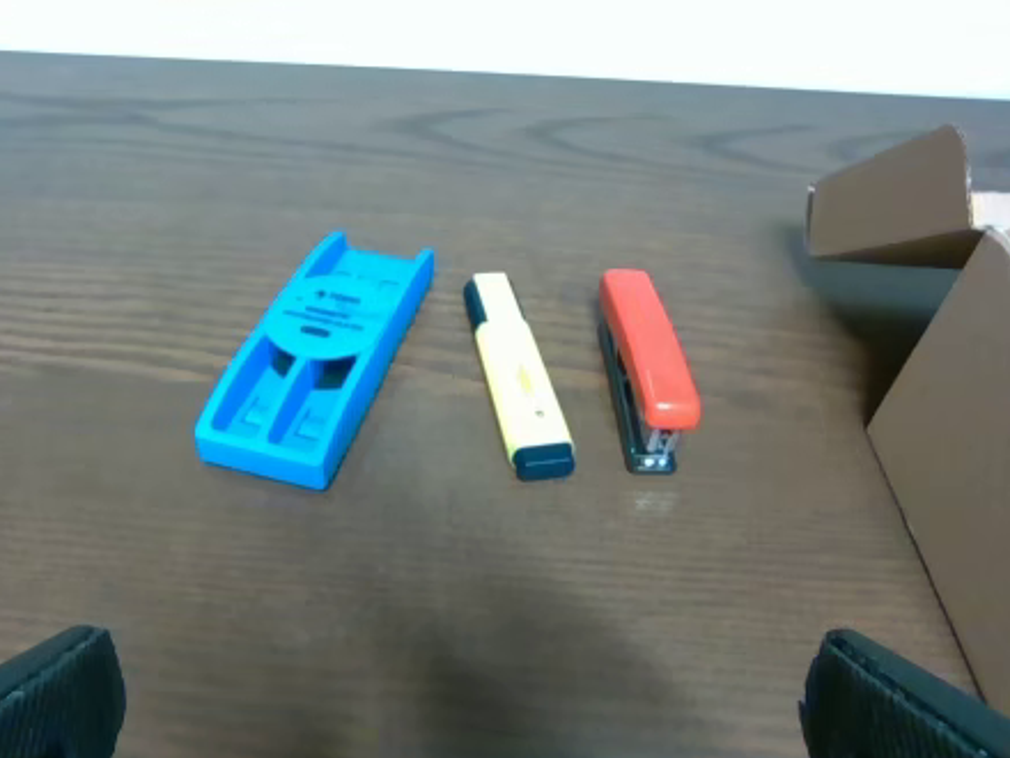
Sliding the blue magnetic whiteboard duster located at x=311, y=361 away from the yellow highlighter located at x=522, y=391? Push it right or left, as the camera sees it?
left
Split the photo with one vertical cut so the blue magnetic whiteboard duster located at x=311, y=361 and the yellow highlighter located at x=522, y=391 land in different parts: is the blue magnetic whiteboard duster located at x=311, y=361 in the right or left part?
left
